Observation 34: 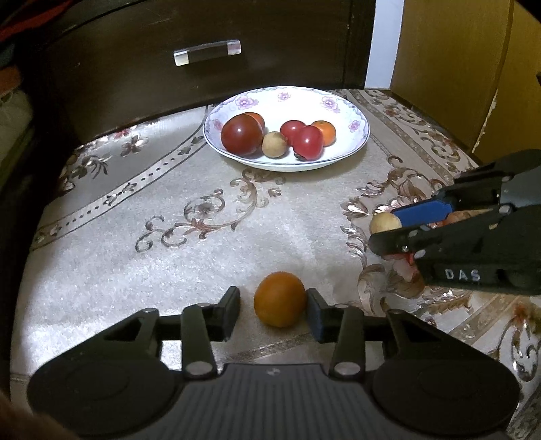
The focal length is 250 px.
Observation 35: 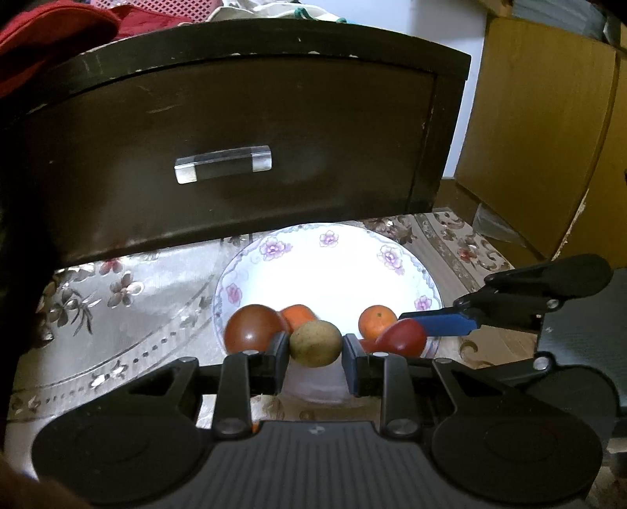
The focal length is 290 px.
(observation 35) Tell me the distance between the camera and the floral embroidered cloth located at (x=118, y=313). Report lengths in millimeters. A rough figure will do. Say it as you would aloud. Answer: two hundred thirty millimetres
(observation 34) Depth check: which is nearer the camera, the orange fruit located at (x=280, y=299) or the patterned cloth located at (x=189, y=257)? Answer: the orange fruit
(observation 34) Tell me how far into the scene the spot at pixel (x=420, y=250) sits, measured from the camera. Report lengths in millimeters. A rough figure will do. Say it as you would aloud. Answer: one hundred sixteen millimetres
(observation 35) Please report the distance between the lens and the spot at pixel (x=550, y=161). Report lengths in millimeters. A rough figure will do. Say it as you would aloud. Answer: four hundred ninety-eight millimetres
